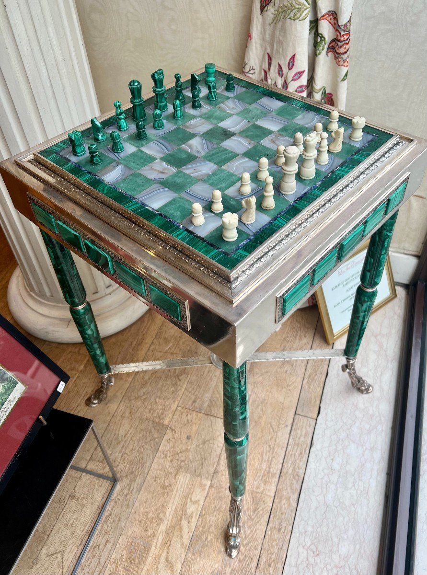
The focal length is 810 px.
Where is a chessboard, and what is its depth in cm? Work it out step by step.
Position in the image: (209, 162)
Edge pixels: (40, 162), (393, 136)
Size in pixels = √((393 − 40)² + (162 − 136)²) = 354 px
Actual size ≈ 64.2 cm
Depth = focal length × actual size / size in pixels = 810 × 64.2 / 354 = 146.9 cm
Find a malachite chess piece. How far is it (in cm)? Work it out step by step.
Position in the image: (159, 90)
Edge pixels: (157, 69), (161, 111)
Size in pixels = √((161 − 157)² + (111 − 69)²) = 42 px
Actual size ≈ 8.1 cm
Depth = focal length × actual size / size in pixels = 810 × 8.1 / 42 = 156.2 cm
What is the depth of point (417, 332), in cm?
206.7
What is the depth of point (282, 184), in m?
1.386
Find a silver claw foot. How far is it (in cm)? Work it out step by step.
Position in the image: (234, 527)
Edge pixels: (231, 558), (236, 497)
Size in pixels = √((236 − 231)² + (558 − 497)²) = 61 px
Actual size ≈ 12.7 cm
Depth = focal length × actual size / size in pixels = 810 × 12.7 / 61 = 168.6 cm
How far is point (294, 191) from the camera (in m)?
1.392
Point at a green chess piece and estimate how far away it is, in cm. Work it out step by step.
Position in the image: (137, 100)
Edge pixels: (134, 80), (139, 119)
Size in pixels = √((139 − 134)² + (119 − 80)²) = 39 px
Actual size ≈ 7.5 cm
Depth = focal length × actual size / size in pixels = 810 × 7.5 / 39 = 155.8 cm
